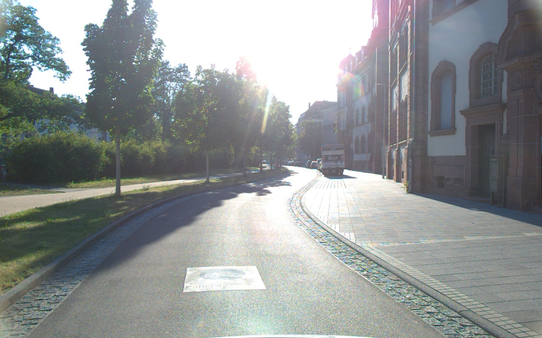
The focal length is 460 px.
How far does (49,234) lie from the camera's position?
887cm

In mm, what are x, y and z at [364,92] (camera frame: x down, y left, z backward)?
(-10729, -13478, -69114)

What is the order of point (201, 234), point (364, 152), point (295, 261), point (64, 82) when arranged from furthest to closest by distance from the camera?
point (364, 152)
point (64, 82)
point (201, 234)
point (295, 261)

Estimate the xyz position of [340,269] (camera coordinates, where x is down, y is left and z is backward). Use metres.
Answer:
(1.41, -0.93, -6.52)

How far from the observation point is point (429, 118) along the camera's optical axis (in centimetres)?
1891

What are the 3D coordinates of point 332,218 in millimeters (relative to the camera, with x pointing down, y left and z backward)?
(1294, -1479, -11807)

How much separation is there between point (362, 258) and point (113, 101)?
36.7 ft

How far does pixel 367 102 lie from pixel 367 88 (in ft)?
6.95

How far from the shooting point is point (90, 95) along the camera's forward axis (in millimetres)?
15838

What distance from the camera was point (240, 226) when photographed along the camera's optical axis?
10301 millimetres

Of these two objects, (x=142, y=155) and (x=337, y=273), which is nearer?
(x=337, y=273)

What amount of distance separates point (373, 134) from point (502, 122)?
4492 centimetres

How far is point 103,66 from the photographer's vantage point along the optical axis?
15874 mm

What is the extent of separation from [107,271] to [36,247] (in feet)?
6.83

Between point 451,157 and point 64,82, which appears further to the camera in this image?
point 64,82

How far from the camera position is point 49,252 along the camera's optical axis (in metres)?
7.27

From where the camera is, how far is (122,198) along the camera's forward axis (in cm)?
1605

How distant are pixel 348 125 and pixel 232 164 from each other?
2200 cm

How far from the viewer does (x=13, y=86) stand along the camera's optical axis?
169ft

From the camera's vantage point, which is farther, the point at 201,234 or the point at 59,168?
the point at 59,168

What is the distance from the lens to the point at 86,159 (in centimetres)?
2479

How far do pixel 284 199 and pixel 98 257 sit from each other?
34.5 feet

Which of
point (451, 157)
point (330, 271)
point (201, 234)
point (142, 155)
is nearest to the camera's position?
point (330, 271)
